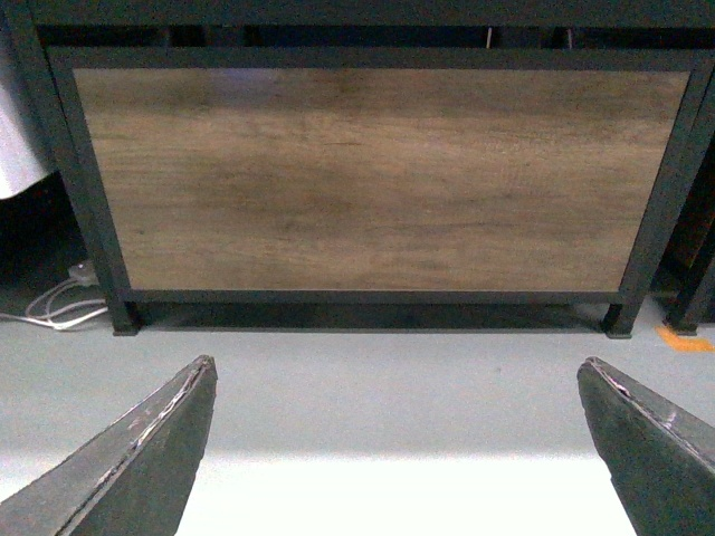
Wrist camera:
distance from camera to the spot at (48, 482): 2.5 in
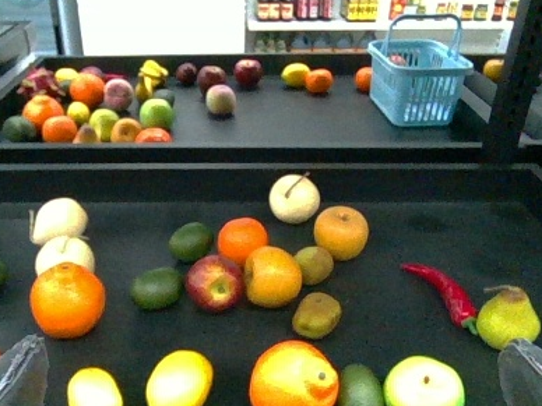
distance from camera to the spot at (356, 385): 23.3 in
